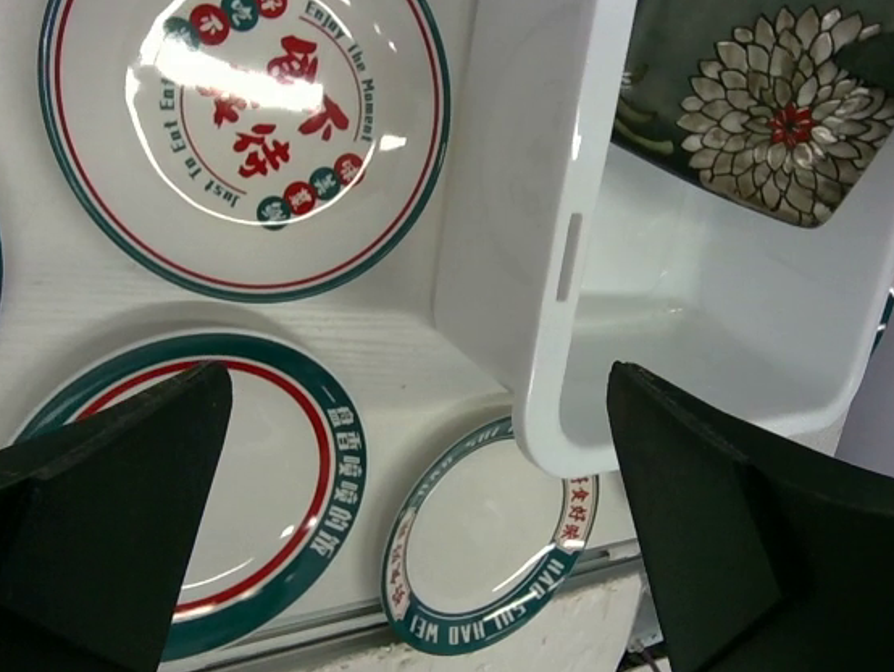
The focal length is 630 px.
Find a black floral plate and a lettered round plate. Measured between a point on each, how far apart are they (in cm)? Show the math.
Black floral plate: pixel (739, 102), depth ≈ 37.4 cm
Lettered round plate: pixel (246, 70), depth ≈ 31.0 cm
Gap across the image ≈ 27.5 cm
Depth gap = 37.4 − 31.0 = 6.4 cm
Distance = √(gap across the image² + depth gap²) = √(27.5² + 6.4²) = 28.2 cm
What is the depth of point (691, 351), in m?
0.500
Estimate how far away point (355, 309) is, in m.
0.379
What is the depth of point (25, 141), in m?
0.271
